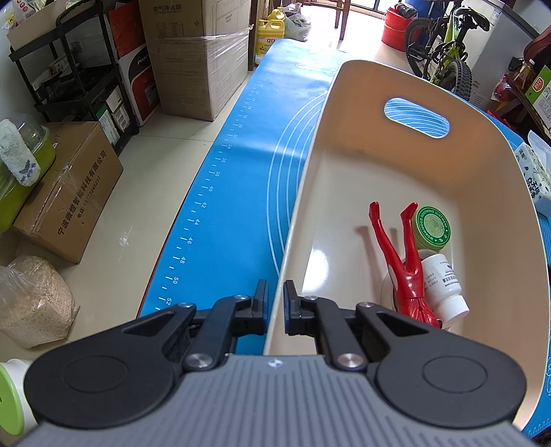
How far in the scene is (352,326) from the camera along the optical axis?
8.3 cm

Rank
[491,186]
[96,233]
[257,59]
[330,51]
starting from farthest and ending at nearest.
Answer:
1. [257,59]
2. [96,233]
3. [330,51]
4. [491,186]

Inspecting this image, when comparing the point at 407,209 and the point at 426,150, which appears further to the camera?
the point at 426,150

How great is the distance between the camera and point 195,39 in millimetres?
621

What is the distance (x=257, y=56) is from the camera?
1143mm

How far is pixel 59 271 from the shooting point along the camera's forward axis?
61.0 centimetres

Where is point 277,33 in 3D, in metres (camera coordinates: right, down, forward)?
(0.008, -1.006, 1.073)

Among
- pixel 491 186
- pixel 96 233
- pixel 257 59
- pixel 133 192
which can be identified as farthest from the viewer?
pixel 257 59

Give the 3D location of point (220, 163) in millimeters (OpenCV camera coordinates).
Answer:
(-61, -69, 276)

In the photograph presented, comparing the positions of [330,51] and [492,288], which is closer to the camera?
[492,288]

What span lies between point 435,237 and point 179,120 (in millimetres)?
1006

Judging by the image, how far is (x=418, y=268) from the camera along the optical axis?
189 mm

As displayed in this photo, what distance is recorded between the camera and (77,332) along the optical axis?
21.51 inches

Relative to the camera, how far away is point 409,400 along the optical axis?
41 mm

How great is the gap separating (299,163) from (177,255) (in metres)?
0.16

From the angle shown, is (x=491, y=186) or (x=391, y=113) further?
(x=391, y=113)

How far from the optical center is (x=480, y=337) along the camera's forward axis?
16.5 centimetres

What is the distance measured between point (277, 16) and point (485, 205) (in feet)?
5.08

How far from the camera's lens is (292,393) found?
4.7 cm

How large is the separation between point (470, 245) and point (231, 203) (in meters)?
0.26

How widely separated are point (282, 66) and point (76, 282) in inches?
31.78

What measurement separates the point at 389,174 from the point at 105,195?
832 millimetres

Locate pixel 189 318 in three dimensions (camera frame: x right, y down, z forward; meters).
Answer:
(-0.029, 0.031, 0.078)
